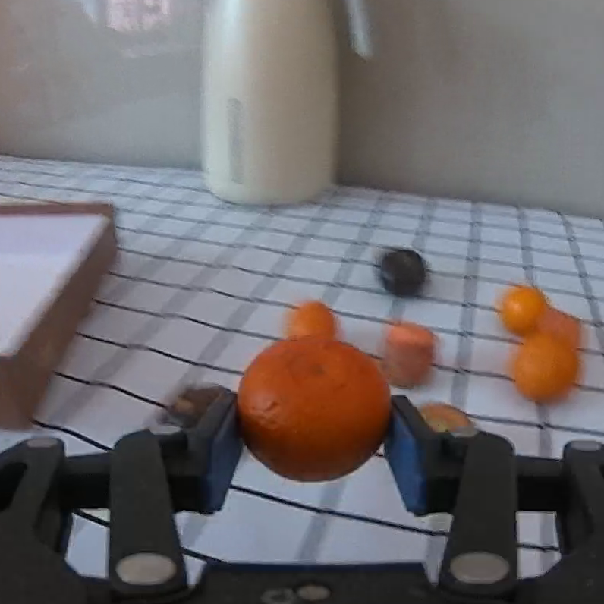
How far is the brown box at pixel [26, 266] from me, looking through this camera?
About 40.7 centimeters

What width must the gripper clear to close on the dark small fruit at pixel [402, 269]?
About 3.4 centimeters

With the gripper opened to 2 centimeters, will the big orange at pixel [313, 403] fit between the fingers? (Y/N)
N

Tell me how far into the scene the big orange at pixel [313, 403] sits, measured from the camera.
About 12.4 centimeters

